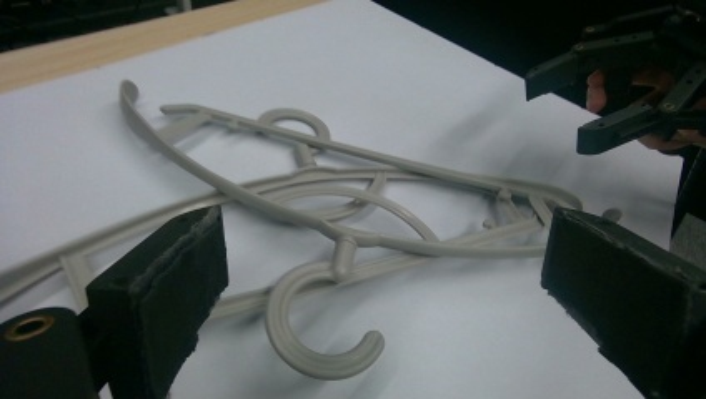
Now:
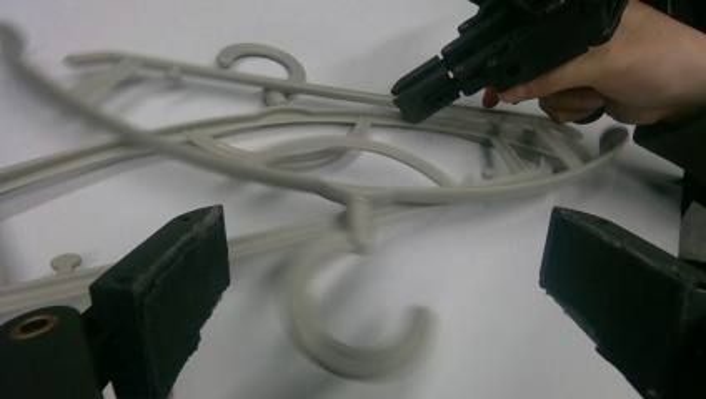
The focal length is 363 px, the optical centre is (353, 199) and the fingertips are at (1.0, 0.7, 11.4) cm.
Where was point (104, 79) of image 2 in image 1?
[183, 125]
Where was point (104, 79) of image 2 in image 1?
[183, 125]
